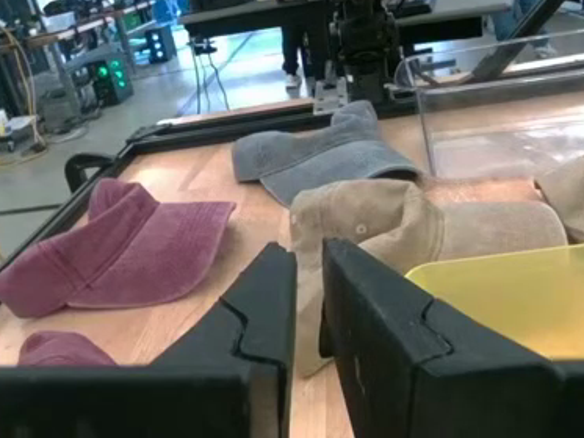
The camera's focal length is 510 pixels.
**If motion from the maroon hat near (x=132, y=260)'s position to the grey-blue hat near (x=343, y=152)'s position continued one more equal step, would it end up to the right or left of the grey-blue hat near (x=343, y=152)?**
right

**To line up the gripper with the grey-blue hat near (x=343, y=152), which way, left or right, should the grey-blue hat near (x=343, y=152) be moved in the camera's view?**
left

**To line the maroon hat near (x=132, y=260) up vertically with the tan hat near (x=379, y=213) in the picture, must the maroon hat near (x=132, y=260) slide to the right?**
yes

